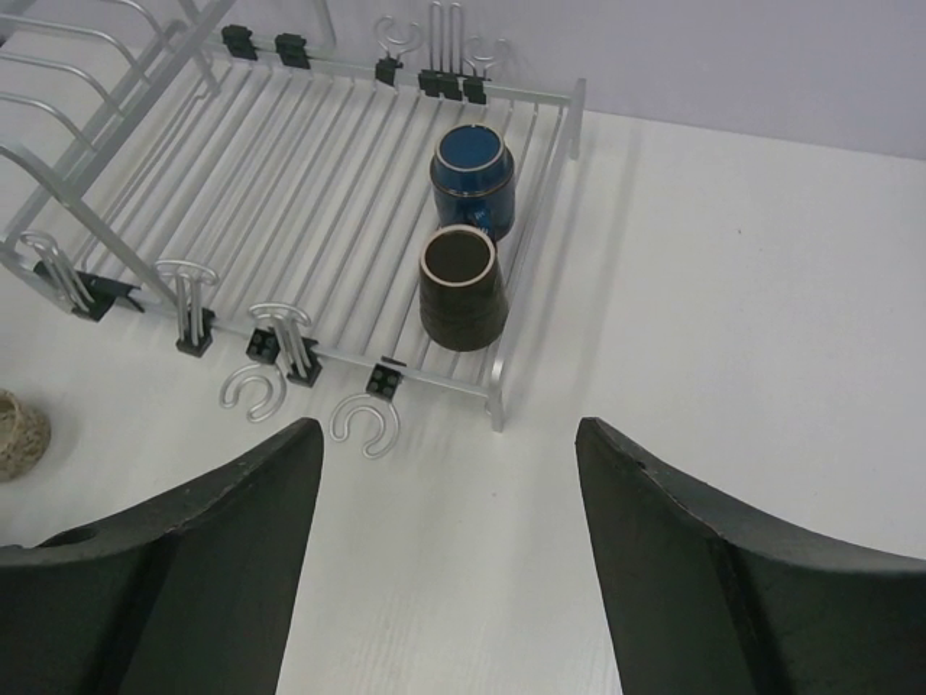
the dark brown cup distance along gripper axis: 0.19 m
